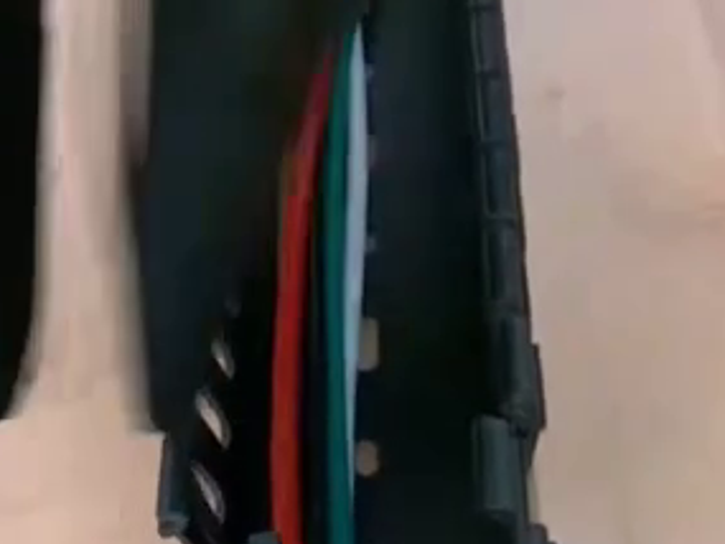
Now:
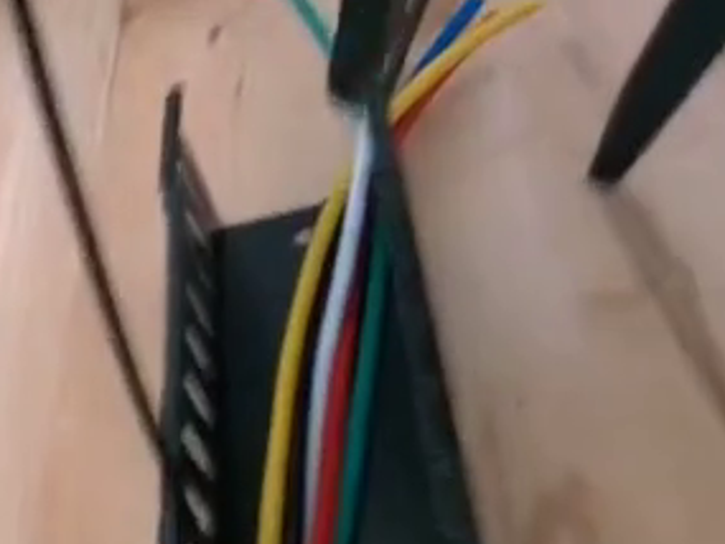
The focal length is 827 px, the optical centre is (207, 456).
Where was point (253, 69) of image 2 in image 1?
out of view
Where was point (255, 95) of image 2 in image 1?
out of view
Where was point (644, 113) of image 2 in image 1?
moved
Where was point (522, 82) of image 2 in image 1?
out of view
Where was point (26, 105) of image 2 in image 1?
out of view
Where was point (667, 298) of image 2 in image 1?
out of view
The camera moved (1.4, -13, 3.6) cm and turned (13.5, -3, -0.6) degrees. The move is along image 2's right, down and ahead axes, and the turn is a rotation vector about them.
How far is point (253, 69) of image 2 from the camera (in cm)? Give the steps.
Match in image 1: out of view, so can't triangulate
Estimated depth ≈ 27.5 cm
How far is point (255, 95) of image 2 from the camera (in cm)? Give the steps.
Match in image 1: out of view, so can't triangulate
Estimated depth ≈ 26.6 cm
